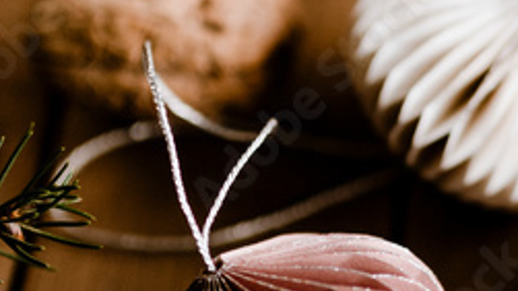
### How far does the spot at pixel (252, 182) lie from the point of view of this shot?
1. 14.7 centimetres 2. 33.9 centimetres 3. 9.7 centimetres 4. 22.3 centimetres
2

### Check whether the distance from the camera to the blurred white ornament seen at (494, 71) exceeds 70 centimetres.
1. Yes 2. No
2

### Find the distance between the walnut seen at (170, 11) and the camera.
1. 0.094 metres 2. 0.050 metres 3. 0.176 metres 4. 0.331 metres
4

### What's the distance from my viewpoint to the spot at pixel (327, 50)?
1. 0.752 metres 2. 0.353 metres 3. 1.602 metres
2

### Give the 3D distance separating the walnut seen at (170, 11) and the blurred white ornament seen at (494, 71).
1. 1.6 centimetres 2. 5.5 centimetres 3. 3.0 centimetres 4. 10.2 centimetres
2

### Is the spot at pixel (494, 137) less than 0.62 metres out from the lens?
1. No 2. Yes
2

